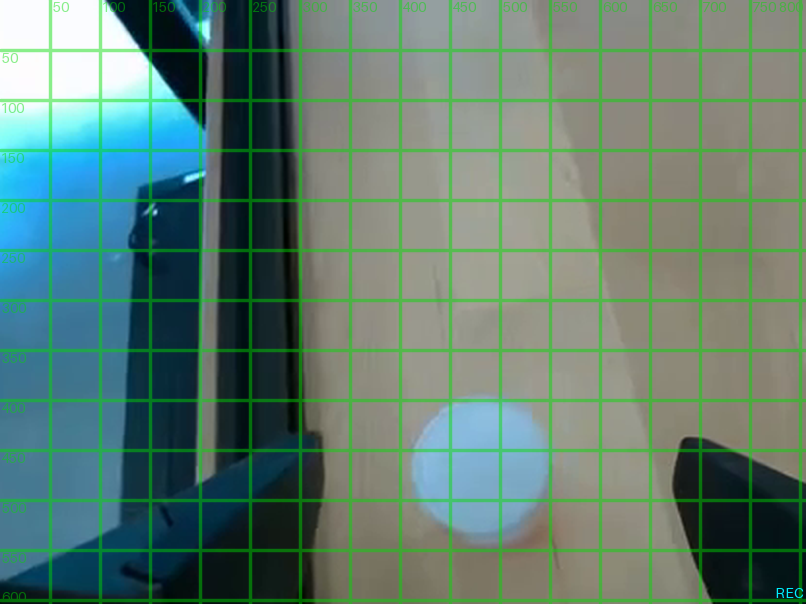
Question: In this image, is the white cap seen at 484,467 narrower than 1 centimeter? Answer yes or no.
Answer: no

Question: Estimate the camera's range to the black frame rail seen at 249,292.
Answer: 19.4 centimeters

